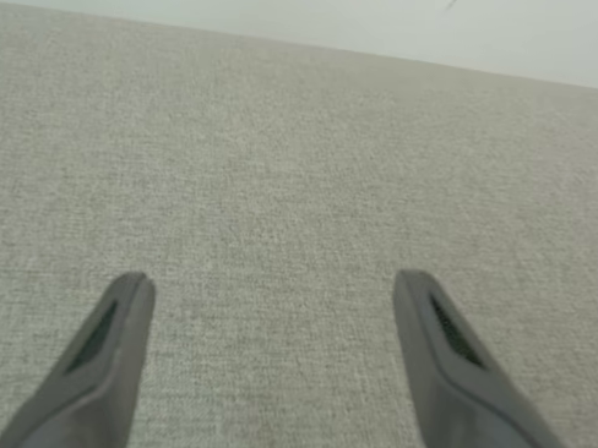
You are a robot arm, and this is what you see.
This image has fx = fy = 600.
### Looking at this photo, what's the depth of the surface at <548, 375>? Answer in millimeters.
About 205 millimeters from the camera.

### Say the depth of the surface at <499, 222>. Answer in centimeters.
Roughly 26.3 centimeters.

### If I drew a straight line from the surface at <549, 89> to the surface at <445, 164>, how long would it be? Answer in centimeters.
~18.3 centimeters

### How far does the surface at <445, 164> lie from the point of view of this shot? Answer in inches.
That's 11.5 inches.

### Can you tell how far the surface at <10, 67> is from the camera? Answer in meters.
0.285 meters or so.

